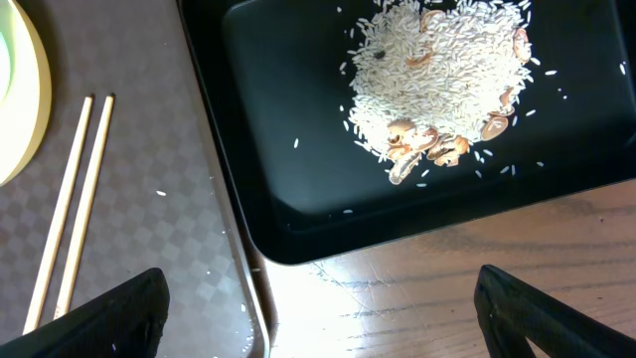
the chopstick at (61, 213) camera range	24.8 cm.
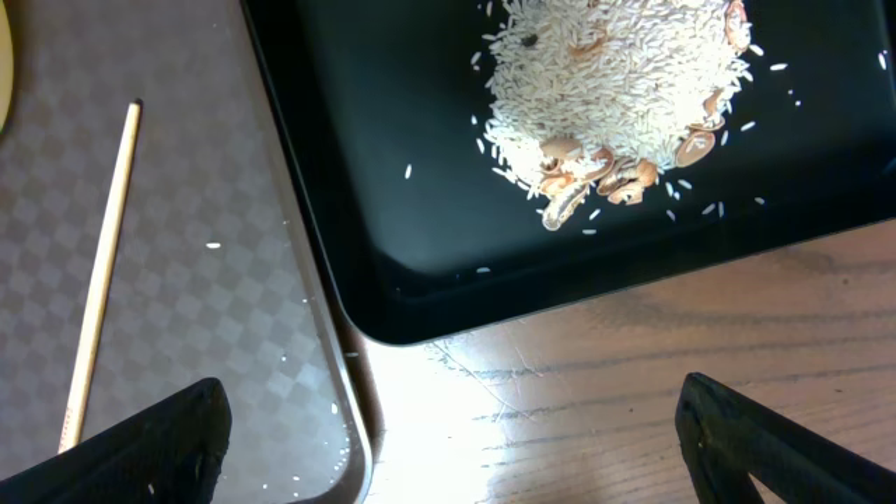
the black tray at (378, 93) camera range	21.9 cm.
